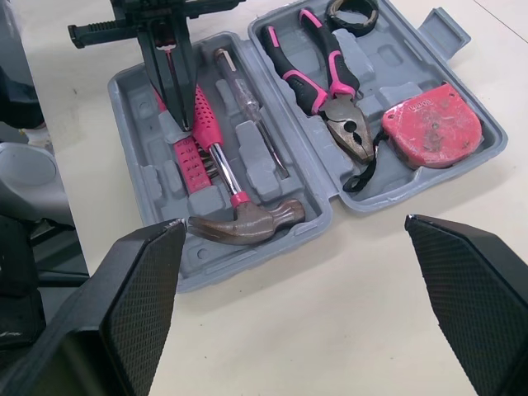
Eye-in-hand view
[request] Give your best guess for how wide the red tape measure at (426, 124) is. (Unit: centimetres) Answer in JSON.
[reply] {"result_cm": 6.2}
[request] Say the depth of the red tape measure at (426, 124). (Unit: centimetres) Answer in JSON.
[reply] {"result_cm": 23.0}
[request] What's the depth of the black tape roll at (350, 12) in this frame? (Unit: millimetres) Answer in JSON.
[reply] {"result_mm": 291}
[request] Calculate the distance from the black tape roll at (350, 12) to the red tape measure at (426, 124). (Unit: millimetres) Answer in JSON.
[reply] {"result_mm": 135}
